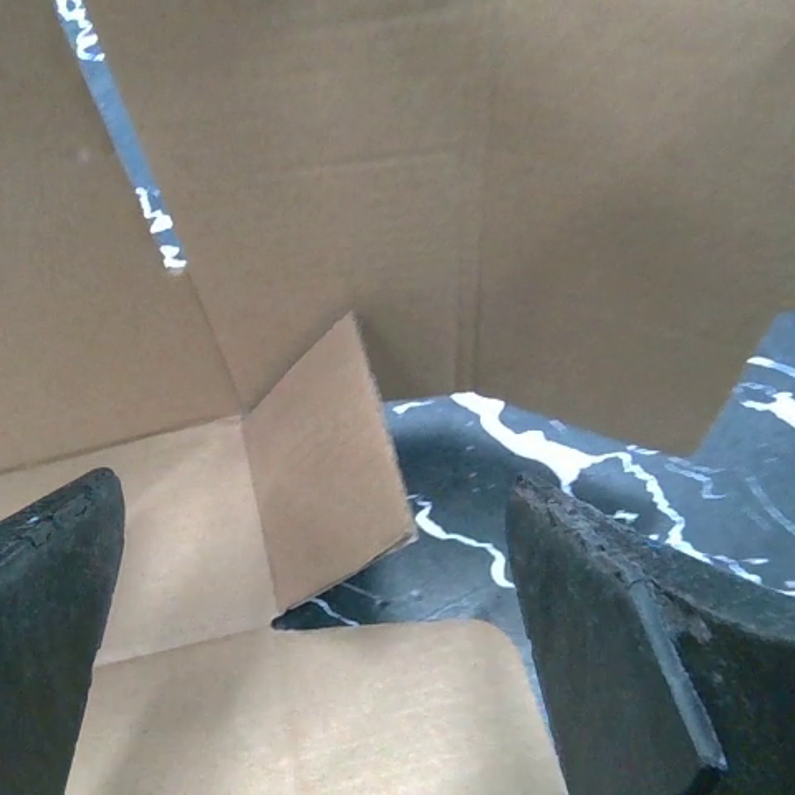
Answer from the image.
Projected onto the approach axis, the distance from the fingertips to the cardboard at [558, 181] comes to 31 mm.
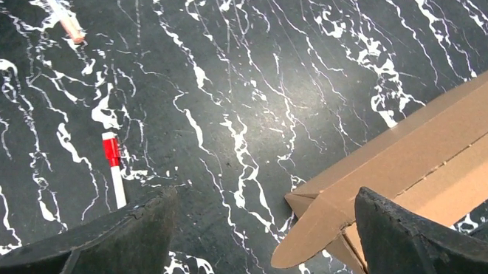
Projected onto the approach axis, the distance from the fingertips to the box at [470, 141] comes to 43 mm.
